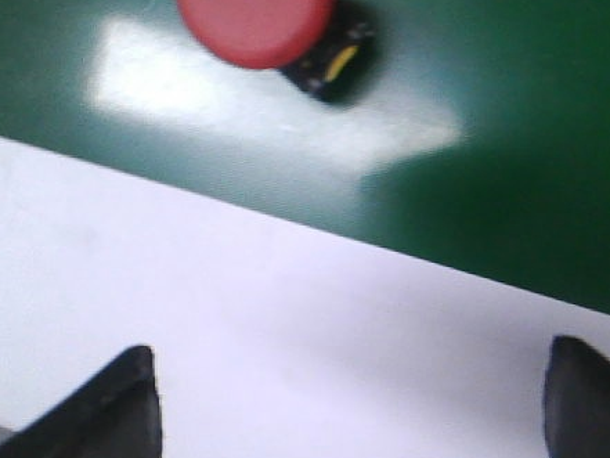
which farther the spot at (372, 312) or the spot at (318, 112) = spot at (372, 312)
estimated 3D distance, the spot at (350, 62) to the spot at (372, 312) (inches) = 5
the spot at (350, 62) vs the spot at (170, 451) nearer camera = spot at (350, 62)
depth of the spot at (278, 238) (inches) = 12
